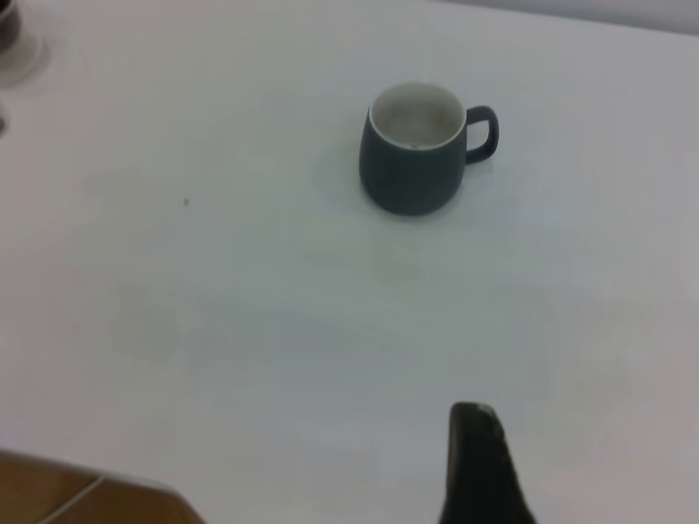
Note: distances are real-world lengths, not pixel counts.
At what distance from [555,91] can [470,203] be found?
16.4 centimetres

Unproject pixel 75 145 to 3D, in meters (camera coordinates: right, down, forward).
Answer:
(-0.250, -0.114, 0.627)

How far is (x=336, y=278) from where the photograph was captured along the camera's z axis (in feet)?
1.784

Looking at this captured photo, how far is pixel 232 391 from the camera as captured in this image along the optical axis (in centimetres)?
49.5

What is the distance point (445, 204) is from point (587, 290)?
0.448 feet

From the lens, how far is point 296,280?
0.545 metres

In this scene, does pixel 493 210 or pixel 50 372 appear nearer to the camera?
pixel 50 372

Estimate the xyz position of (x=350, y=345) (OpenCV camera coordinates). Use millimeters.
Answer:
(5, 60, 512)

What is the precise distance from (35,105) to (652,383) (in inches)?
23.77

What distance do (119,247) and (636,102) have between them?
1.623ft

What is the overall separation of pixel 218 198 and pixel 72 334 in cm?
16.7

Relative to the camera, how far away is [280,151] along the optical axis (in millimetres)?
617

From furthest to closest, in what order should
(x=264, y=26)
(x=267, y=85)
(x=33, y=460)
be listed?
(x=264, y=26)
(x=267, y=85)
(x=33, y=460)

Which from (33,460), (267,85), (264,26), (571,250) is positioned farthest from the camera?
(264,26)

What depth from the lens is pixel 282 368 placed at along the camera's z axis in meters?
0.504

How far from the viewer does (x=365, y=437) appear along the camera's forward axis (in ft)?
1.556

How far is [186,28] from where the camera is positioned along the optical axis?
27.89 inches

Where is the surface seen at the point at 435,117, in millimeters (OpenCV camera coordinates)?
(79, -129, 571)

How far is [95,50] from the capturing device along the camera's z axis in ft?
2.274

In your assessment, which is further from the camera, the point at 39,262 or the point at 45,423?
the point at 39,262

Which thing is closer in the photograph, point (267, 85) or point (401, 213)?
point (401, 213)

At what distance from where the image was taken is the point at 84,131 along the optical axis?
63.5 cm

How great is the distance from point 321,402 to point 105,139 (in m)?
0.334
